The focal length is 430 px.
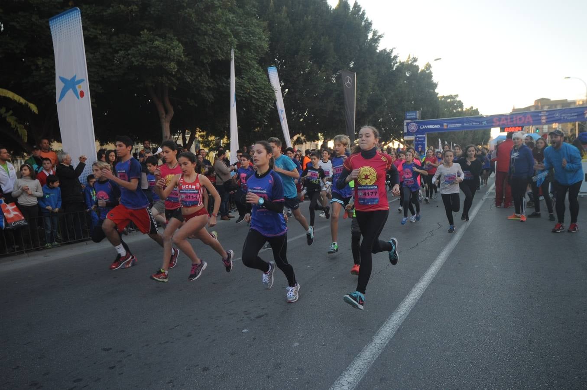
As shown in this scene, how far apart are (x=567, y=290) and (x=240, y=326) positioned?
3.70 metres

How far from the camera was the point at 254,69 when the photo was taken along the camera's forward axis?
21906mm

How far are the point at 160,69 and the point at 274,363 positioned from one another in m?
16.0

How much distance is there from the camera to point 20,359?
142 inches

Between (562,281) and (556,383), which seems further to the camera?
(562,281)

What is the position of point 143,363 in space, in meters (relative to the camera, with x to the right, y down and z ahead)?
(-1.20, 1.35, 3.41)

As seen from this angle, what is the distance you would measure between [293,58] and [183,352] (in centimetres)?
2618

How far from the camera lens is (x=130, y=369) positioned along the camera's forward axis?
3.31m

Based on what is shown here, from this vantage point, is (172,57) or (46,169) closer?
(46,169)

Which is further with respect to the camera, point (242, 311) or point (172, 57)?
point (172, 57)

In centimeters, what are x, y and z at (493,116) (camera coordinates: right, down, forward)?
(1619, -636, 3450)

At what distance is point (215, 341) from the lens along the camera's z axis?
148 inches

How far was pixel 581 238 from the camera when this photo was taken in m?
7.67

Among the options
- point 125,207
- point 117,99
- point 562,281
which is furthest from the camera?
point 117,99

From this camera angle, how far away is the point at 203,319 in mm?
4305

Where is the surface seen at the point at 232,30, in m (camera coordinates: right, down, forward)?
(-2.80, -7.54, 19.56)

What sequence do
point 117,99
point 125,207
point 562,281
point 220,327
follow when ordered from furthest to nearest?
point 117,99, point 125,207, point 562,281, point 220,327

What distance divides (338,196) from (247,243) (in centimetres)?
289

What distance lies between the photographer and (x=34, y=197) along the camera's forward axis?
8.84 m

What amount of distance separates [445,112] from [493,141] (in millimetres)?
34517

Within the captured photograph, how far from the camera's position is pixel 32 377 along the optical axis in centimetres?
328

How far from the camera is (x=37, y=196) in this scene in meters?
8.93

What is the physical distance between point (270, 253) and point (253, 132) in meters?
21.3
